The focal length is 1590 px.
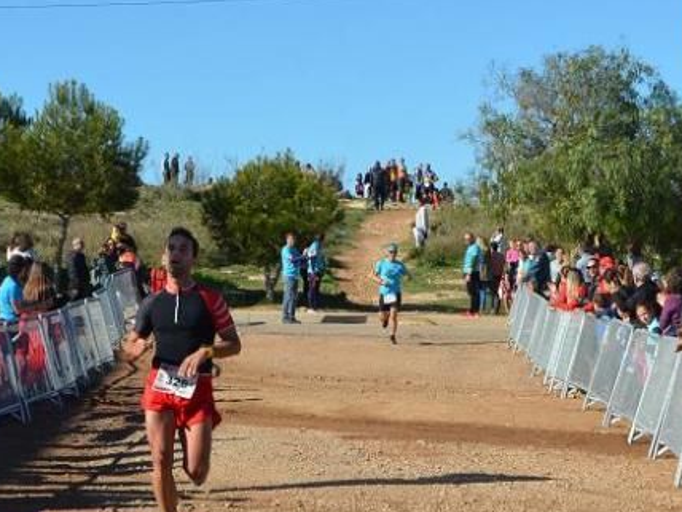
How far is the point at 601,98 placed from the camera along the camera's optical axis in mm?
47204

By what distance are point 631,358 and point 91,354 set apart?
29.4 feet

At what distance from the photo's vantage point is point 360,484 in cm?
1238

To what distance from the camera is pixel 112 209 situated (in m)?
56.3

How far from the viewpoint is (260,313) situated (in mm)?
37598

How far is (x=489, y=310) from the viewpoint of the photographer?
3927 centimetres

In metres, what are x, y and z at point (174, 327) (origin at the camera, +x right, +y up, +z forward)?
(-0.95, -0.41, 9.11)

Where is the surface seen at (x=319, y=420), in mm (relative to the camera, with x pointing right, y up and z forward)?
(-234, -1791, 17309)

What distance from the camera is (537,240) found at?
153 feet

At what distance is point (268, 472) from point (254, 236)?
3340 centimetres

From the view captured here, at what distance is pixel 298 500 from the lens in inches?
450

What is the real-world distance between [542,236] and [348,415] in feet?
96.1

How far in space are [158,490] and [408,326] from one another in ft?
81.8

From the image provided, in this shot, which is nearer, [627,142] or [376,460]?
[376,460]

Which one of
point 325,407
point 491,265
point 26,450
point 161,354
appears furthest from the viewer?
point 491,265

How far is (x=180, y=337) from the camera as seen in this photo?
29.9ft

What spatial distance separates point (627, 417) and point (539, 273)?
612 inches

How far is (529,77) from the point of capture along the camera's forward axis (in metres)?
52.6

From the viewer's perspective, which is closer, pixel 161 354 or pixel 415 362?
pixel 161 354

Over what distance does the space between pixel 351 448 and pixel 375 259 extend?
40470mm

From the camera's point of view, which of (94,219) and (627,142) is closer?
(627,142)

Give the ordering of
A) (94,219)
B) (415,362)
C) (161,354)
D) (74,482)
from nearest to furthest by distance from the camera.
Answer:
(161,354)
(74,482)
(415,362)
(94,219)

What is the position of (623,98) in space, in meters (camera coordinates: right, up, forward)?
(8.38, 4.67, 46.88)
